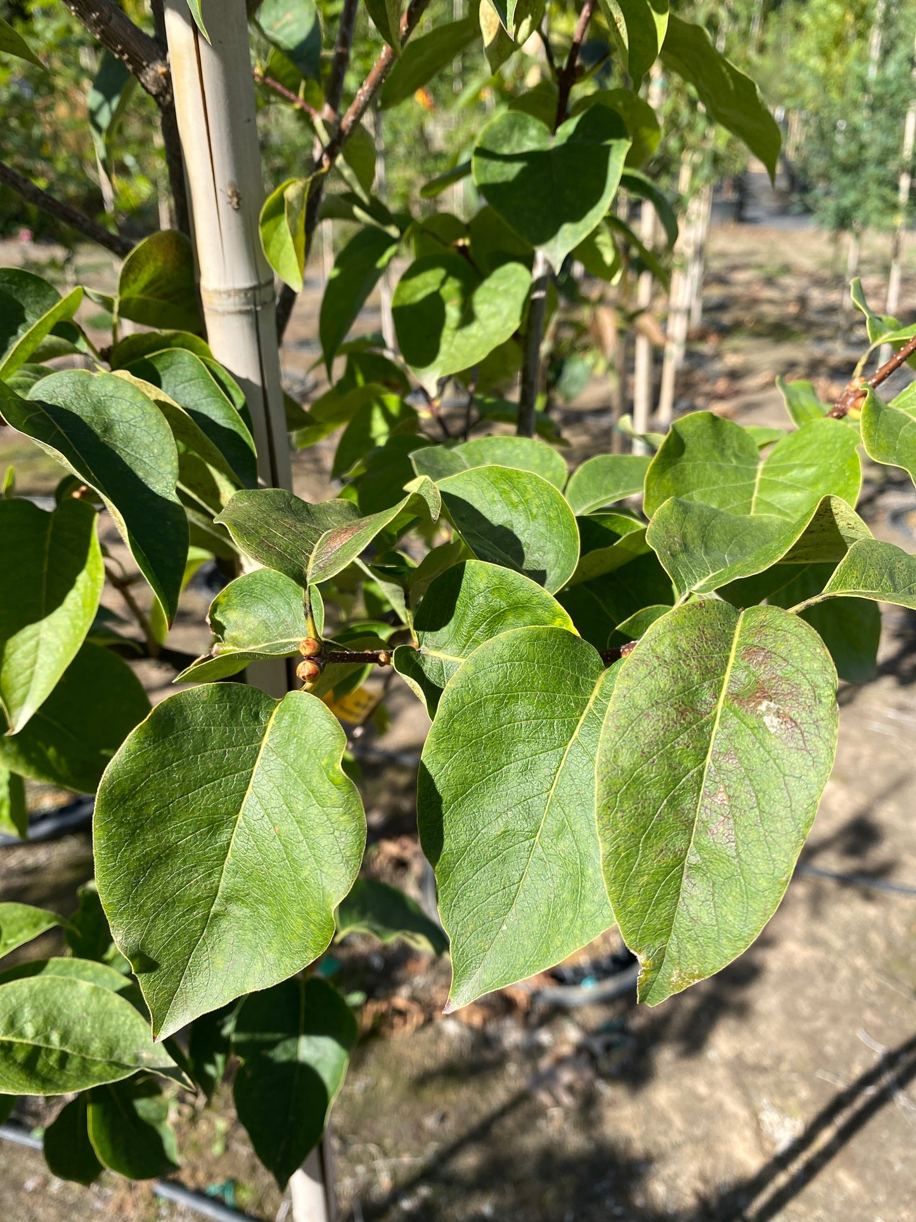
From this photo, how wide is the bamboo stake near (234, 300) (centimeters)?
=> 2.2 cm
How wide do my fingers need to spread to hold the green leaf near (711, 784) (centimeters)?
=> 5.9 cm
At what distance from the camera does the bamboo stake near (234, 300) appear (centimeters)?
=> 44.3 cm
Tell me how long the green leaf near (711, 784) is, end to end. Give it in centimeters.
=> 10.5 cm
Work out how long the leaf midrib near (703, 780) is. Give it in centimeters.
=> 10.3 cm
